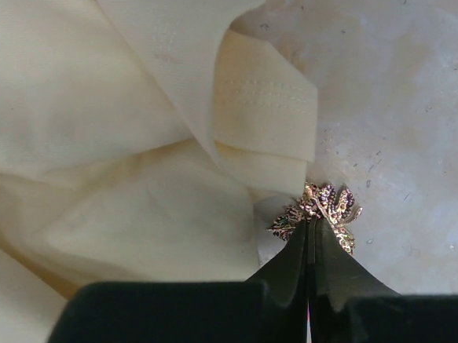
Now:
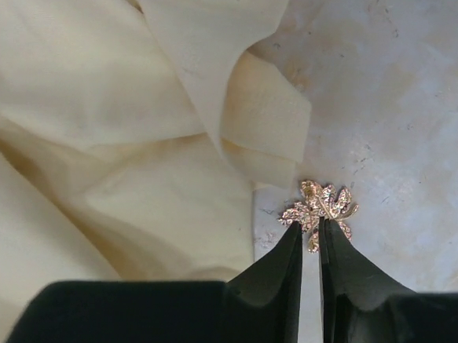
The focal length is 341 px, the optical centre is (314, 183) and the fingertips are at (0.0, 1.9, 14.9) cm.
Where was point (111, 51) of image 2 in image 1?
[59, 50]
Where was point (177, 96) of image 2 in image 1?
[149, 95]
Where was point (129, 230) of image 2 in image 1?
[103, 269]
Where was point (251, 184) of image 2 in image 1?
[252, 195]
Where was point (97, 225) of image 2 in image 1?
[61, 269]
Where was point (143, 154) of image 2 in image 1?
[114, 173]
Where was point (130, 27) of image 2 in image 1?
[78, 13]
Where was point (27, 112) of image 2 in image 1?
out of view
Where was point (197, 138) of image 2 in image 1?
[180, 146]
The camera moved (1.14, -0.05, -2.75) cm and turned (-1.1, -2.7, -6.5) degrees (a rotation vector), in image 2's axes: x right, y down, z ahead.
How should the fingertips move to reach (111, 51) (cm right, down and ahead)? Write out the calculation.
In image 1: (59, 50)
Lens distortion: small
Corrected for the turn = (59, 50) rotated by (1.1, 2.7, 6.5) degrees = (98, 20)
Shift in y = 20 - 51 = -31 px
Pixels from centre = 20 - 183 = -163 px
Depth = (focal length · move down - pixels from centre · move ahead) / shift = (341 · (-0.05) - (-163) · (-2.75)) / (-31) = (-17.05 - 448.25) / (-31) = -465.3 / (-31) = 15.0 cm
Right of the camera ≈ -9.1 cm
Down from the camera ≈ -5.9 cm
Offset = (right, down, depth) - fingertips = (-9.1, -5.9, 15.0) - (0.0, 1.9, 14.9) = (-9.1, -7.8, 0.1) cm
Is that point where the fingertips would close? no
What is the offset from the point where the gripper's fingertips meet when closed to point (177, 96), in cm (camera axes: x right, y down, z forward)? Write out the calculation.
In image 1: (149, 95)
Lens distortion: small
Corrected for the turn = (149, 95) rotated by (1.1, 2.7, 6.5) degrees = (179, 73)
Shift in y = 73 - 96 = -23 px
Pixels from centre = 73 - 183 = -110 px
Depth = (focal length · move down - pixels from centre · move ahead) / shift = (341 · (-0.05) - (-110) · (-2.75)) / (-23) = (-17.05 - 302.5) / (-23) = -319.55 / (-23) = 13.9 cm
Right of the camera = (x - centre x) · depth / focal length = (177 - 314) · 13.9 / 341 = -5.6 cm
Down from the camera = (y - centre y) · depth / focal length = (96 - 183) · 13.9 / 341 = -3.5 cm
Offset = (right, down, depth) - fingertips = (-5.6, -3.5, 13.9) - (0.0, 1.9, 14.9) = (-5.6, -5.4, -1.0) cm
Is that point where the fingertips would close? no
